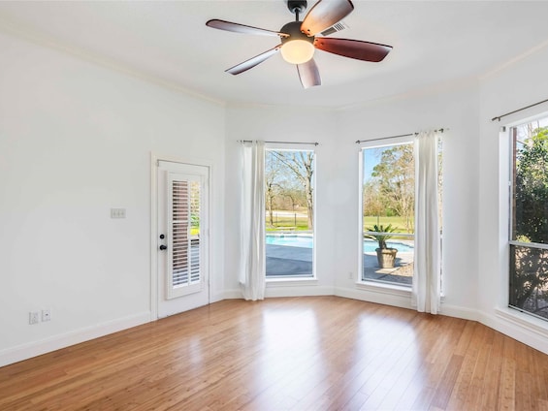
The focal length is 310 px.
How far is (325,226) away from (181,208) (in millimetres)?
2230

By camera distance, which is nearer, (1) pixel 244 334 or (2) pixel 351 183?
(1) pixel 244 334

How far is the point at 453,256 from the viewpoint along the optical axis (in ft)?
13.0

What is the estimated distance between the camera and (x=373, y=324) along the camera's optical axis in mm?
3724

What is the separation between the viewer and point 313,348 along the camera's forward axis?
3.08 metres

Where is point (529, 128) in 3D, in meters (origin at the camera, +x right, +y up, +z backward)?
(2.80, 0.85, -3.29)

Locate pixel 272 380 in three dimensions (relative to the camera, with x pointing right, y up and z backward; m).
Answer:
(-0.01, -1.43, -2.52)

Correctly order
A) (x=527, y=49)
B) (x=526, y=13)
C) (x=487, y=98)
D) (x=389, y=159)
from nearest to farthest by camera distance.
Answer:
(x=526, y=13) → (x=527, y=49) → (x=487, y=98) → (x=389, y=159)

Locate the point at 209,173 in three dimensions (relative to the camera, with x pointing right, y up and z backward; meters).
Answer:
(-0.97, 0.49, -4.63)

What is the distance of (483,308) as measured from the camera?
12.2ft

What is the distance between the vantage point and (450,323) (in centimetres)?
373

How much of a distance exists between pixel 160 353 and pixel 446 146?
419 centimetres

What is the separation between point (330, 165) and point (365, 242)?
4.46 feet

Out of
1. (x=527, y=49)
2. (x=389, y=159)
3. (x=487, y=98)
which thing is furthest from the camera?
(x=389, y=159)

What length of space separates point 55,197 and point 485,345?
4.62m

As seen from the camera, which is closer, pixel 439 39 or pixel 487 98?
pixel 439 39

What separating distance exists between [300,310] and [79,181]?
122 inches

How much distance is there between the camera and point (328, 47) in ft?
7.87

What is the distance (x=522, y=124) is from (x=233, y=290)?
435 centimetres

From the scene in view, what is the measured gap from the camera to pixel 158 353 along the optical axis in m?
3.05

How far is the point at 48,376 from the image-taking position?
266cm

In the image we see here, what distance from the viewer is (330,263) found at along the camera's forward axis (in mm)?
4997
